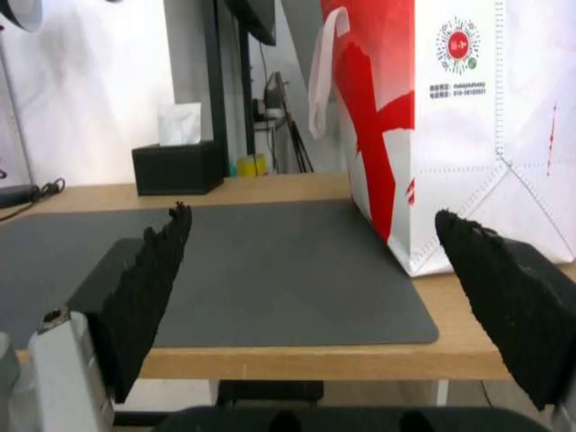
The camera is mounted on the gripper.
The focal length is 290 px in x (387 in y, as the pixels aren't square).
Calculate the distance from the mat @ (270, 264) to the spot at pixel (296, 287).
about 2.6 inches
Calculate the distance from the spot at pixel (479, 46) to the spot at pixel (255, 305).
about 12.8 inches
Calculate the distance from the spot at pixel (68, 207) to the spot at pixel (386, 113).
about 29.8 inches
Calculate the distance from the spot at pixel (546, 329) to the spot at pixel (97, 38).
about 44.1 inches
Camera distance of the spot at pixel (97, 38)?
about 34.7 inches
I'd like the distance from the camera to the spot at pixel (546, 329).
about 3.0 inches
